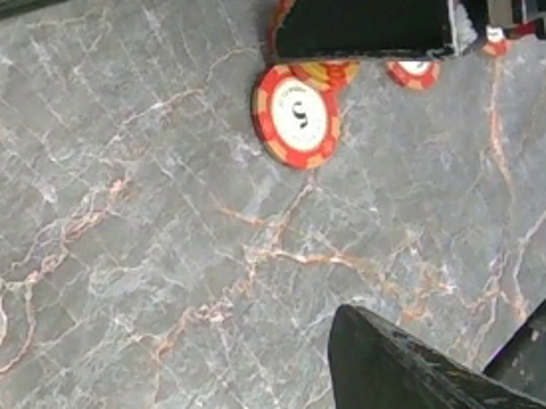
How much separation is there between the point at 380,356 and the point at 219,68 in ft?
0.645

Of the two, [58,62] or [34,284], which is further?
[58,62]

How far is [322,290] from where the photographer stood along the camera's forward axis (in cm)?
31.9

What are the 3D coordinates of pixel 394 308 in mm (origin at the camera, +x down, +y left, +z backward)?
(40, -44, -344)

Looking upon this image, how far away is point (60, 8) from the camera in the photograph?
265mm

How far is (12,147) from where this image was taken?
242mm

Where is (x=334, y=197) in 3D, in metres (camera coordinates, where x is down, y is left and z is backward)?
(-0.002, -0.021, -0.334)

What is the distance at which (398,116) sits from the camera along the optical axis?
1.222 ft

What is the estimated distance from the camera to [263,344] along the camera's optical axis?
294 millimetres

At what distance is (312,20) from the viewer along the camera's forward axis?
30.1 cm

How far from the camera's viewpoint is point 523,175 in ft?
1.407

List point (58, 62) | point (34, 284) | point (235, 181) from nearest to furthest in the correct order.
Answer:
point (34, 284) < point (58, 62) < point (235, 181)

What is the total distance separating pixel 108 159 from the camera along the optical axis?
0.265 meters

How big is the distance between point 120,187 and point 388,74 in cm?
15.1

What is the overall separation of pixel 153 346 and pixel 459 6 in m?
0.132

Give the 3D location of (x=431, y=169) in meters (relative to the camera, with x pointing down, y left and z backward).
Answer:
(-0.014, -0.064, -0.381)

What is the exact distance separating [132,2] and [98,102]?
0.132 feet

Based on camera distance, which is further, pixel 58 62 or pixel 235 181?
pixel 235 181

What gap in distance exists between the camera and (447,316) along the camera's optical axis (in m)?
0.366

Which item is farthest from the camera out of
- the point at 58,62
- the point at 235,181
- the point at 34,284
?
the point at 235,181

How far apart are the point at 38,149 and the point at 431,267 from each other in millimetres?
182

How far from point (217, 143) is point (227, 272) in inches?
1.77

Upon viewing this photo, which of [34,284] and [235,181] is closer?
[34,284]
